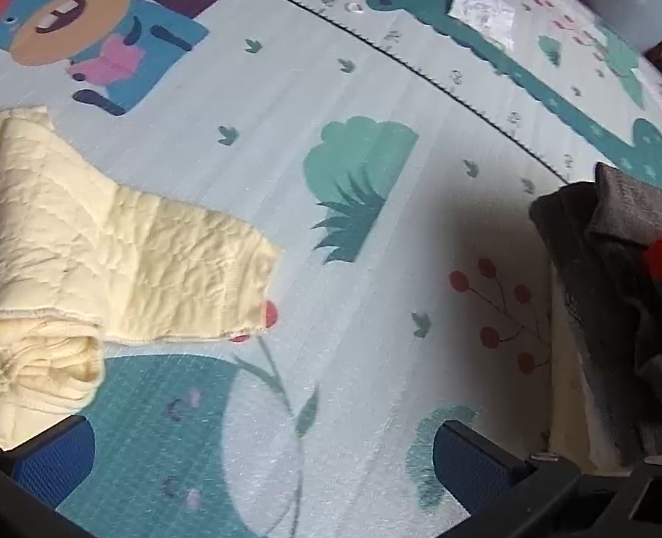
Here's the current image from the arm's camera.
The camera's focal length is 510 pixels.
Query: What's the camera's distance to point (321, 175)?
Result: 51.1 centimetres
Query: Work out which of point (167, 407) and point (652, 3) is closer to the camera.
Result: point (167, 407)
Query: How far away from the viewer does point (424, 229) sit?
Result: 53.0 centimetres
Query: What is the Euclidean distance between point (387, 67) and point (399, 88)?
Result: 3.5 centimetres
Query: Under 40 centimetres from the camera, point (170, 59)? (yes/no)
Result: no
Query: camera to point (387, 67) distance pls
Result: 62.1 centimetres
